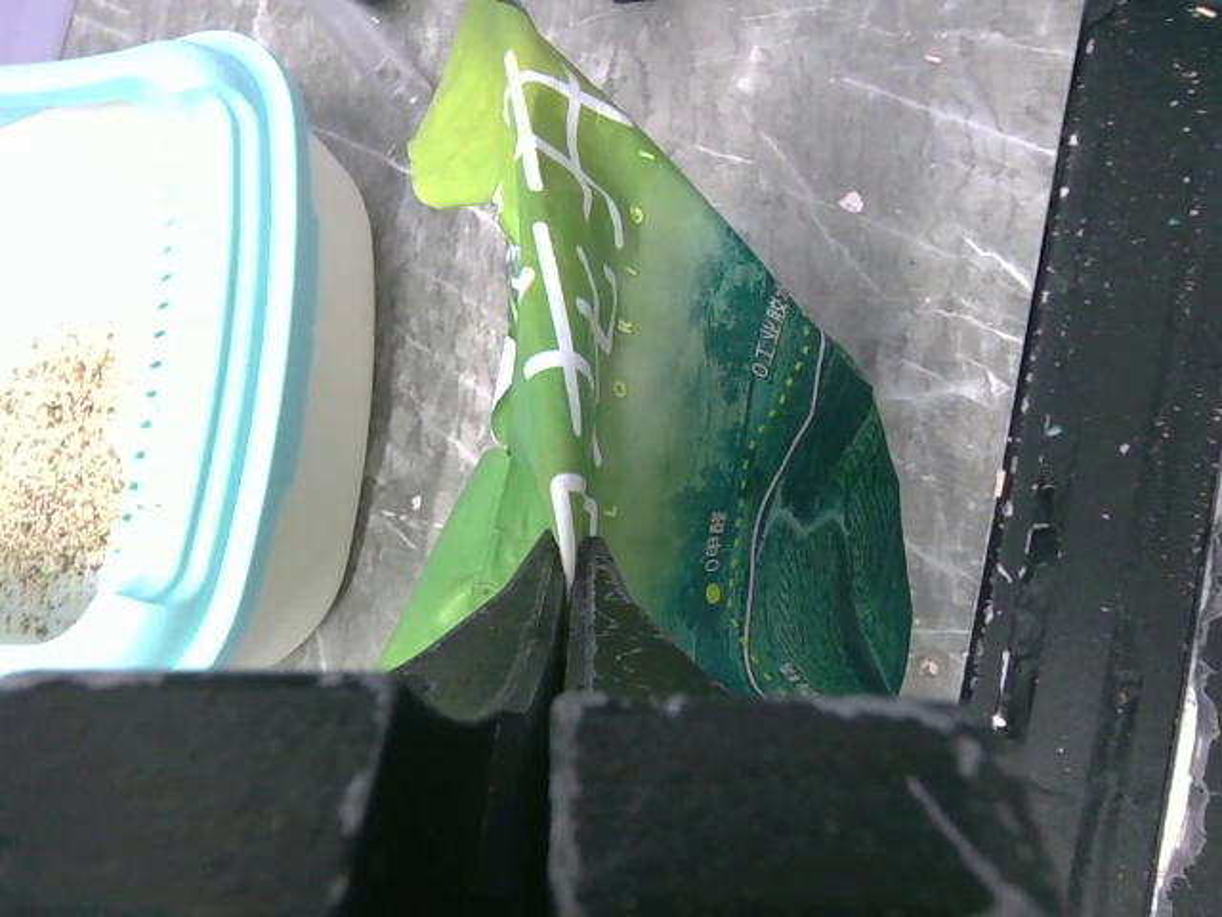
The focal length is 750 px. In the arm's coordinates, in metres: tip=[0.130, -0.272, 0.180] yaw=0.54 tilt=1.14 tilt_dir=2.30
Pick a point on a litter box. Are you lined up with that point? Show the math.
Litter box: at (180, 220)
Where the gripper would land if lowered straight down: (757, 594)
Gap right in the image ~ -0.226 m
Gap up in the image ~ 0.159 m
Image right, in the arm's axes = (cos(yaw), sin(yaw)) = (cos(0.54), sin(0.54)) = (0.858, 0.514)
Image up, in the arm's axes = (-sin(yaw), cos(yaw)) = (-0.514, 0.858)
Move = gap right * image right + gap up * image up = -0.226 * (0.858, 0.514) + 0.159 * (-0.514, 0.858) = (-0.276, 0.020) m
New position = tip + move = (0.130, -0.272) + (-0.276, 0.020) = (-0.146, -0.252) m
Length of the move = sqrt((-0.276)**2 + 0.020**2) = 0.277 m
Lined up (within 0.02 m)? 0.277 >= 0.02, so no
